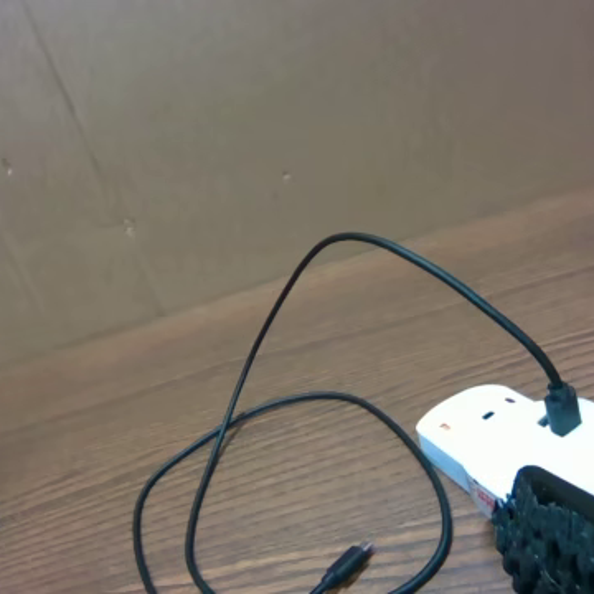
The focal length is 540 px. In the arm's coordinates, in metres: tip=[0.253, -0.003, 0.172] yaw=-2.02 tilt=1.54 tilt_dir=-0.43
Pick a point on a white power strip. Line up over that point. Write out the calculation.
White power strip: pixel (484, 434)
Where the gripper would land: below the picture
Offset right in the picture ≈ 0.078 m
Offset up in the picture ≈ 0.155 m
Picture right, in the arm's axes = (cos(yaw), sin(yaw)) = (cos(-2.02), sin(-2.02)) = (-0.434, -0.901)
Picture up, in the arm's axes = (-sin(yaw), cos(yaw)) = (0.901, -0.434)
Move = offset right · picture right + offset up · picture up = 0.078 · (-0.434, -0.901) + 0.155 · (0.901, -0.434) = (0.106, -0.138) m
Target = tip + move = (0.253, -0.003) + (0.106, -0.138) = (0.359, -0.141) m
Distance to move = √(0.106² + (-0.138)²) = 0.174 m
Lined up before moving (within 0.02 m)? 0.174 ≥ 0.02, so no
